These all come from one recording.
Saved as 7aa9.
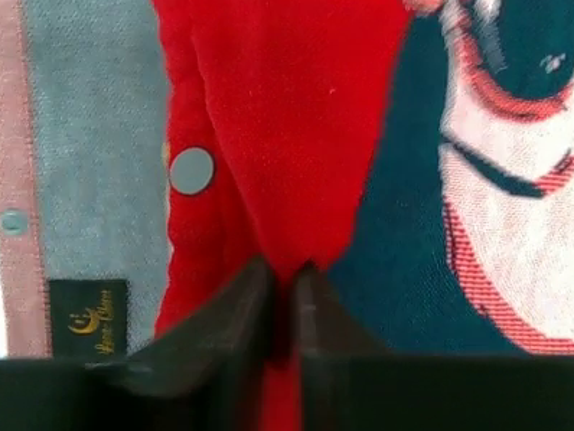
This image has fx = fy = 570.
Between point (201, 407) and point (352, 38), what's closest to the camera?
The closer one is point (201, 407).

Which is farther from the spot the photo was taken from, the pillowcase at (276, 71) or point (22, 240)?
I think point (22, 240).

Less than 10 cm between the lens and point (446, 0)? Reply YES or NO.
NO

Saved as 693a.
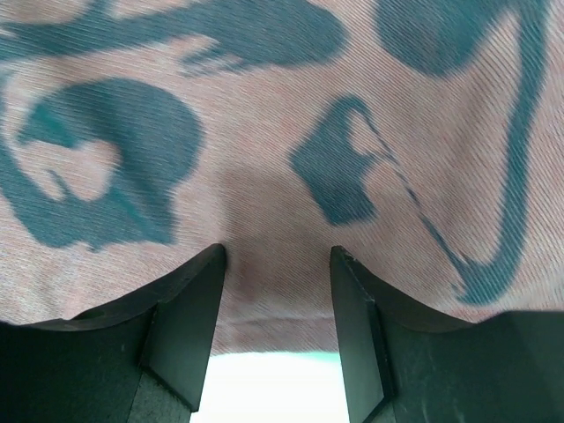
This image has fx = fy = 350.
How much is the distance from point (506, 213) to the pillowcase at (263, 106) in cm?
It comes to 10.5 cm.

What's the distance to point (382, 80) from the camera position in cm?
That's 12.6 cm.

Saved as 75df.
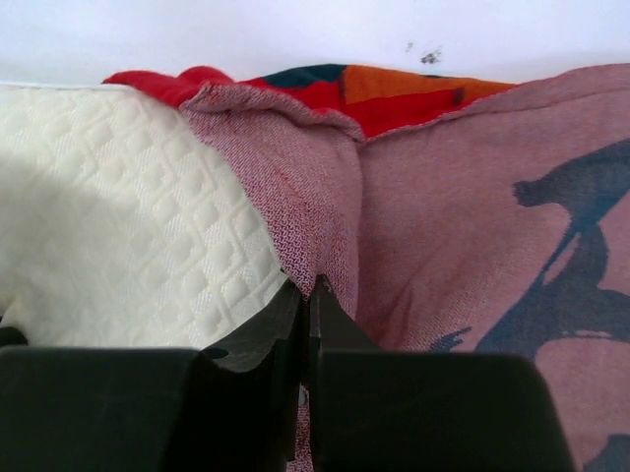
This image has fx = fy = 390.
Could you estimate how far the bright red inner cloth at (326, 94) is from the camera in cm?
Approximately 24.8 cm.

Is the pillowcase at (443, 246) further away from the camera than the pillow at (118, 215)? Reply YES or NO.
YES

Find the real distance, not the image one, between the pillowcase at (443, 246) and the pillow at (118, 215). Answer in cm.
Roughly 19.0 cm in a straight line.

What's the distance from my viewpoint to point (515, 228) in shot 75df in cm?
I'd say 25.2 cm.

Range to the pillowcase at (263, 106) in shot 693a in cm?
12.8 cm from the camera.

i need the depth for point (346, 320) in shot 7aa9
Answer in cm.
About 9.9 cm.

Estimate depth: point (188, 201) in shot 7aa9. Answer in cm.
15.7 cm, roughly.

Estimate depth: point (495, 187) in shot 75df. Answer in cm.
The depth is 25.5 cm.

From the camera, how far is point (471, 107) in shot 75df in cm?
Roughly 24.8 cm.

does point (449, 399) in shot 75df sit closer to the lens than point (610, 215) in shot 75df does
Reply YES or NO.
YES

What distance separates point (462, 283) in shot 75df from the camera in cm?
I'd say 24.9 cm.

